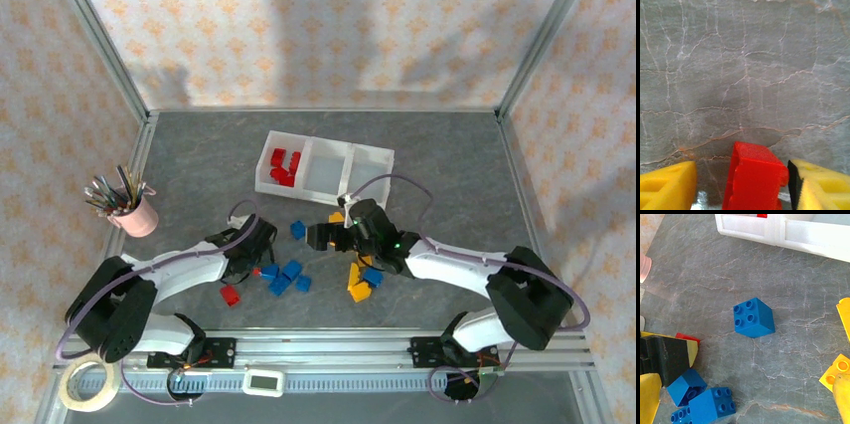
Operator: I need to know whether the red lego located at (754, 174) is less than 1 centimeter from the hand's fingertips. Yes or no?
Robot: no
